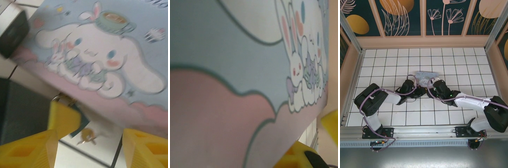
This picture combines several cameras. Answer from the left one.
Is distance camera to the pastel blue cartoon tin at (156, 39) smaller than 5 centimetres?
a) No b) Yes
a
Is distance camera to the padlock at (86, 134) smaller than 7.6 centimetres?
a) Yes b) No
b
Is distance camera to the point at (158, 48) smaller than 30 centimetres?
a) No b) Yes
b
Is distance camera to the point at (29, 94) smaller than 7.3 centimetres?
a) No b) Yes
a
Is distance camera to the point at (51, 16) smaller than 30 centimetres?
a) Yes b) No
a
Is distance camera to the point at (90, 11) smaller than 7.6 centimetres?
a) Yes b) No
b
